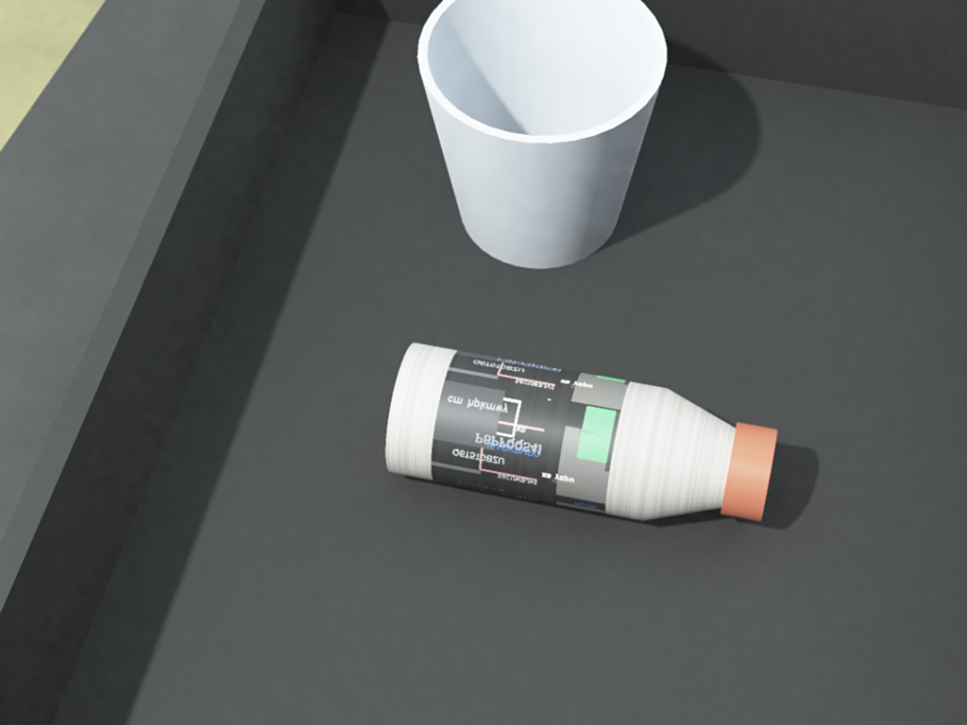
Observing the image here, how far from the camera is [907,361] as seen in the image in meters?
0.66

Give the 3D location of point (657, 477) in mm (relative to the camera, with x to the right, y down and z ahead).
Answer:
(55, 36, 596)

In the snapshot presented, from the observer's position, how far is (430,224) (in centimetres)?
70.4

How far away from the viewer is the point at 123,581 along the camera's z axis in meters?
0.62

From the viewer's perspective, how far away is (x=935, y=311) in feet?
2.22

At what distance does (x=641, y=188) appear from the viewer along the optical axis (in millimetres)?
713

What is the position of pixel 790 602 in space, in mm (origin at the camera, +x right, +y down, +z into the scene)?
(98, 77, 608)

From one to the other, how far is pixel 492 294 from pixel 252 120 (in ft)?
0.35

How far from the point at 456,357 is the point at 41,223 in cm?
18.9

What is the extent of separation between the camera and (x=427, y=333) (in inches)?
26.53

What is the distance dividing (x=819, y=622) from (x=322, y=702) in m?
0.16

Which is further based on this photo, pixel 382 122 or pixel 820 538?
pixel 382 122

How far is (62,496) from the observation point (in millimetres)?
560

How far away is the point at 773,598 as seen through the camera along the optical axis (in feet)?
2.00

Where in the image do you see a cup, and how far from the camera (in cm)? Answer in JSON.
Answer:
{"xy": [541, 93], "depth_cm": 70.3}

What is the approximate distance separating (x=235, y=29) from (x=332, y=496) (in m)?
0.17

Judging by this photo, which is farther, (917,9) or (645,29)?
(917,9)

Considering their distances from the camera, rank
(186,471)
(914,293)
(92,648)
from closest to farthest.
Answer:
(92,648), (186,471), (914,293)
